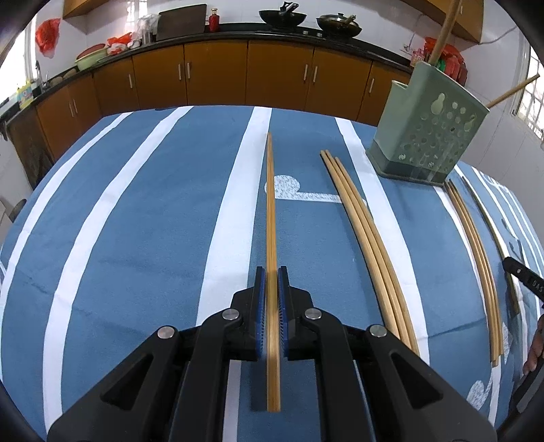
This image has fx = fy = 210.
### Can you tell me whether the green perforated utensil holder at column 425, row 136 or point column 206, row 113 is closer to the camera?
The green perforated utensil holder at column 425, row 136 sits closer.

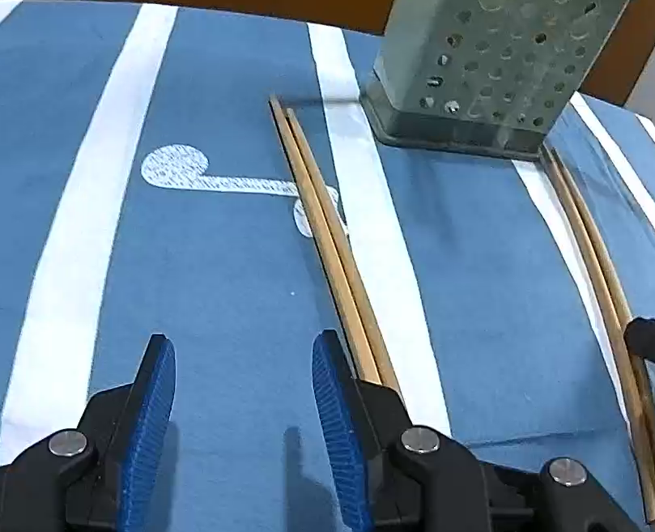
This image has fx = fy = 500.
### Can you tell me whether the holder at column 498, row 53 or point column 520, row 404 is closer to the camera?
Point column 520, row 404 sits closer.

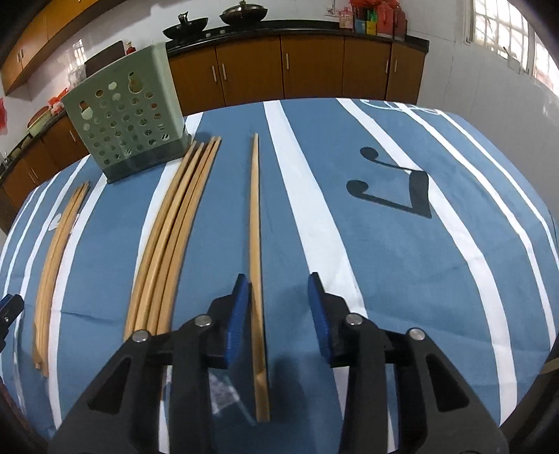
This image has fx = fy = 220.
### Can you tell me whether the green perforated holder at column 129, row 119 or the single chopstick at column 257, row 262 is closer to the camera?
The single chopstick sits closer.

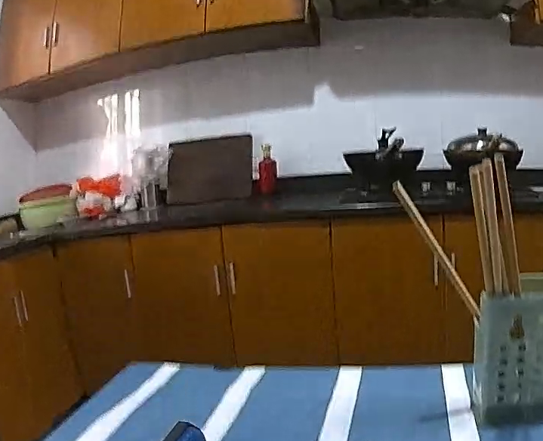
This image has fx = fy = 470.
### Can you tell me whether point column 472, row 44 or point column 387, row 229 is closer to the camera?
Point column 387, row 229 sits closer.

